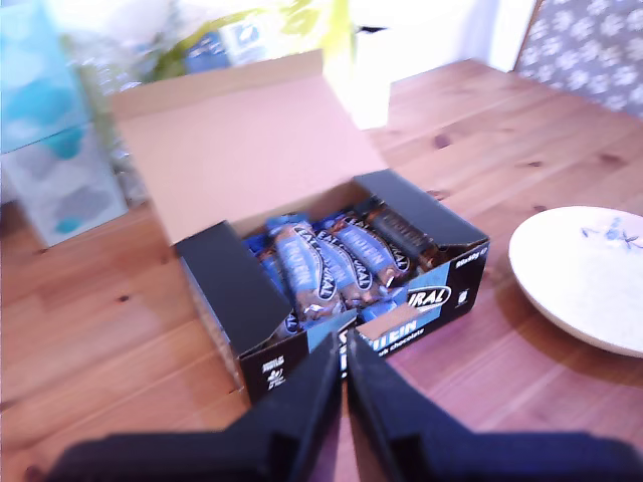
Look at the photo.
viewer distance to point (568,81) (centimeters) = 83.8
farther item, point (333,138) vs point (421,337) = point (333,138)
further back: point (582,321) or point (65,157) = point (65,157)
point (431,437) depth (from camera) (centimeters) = 5.7
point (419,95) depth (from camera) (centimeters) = 81.9
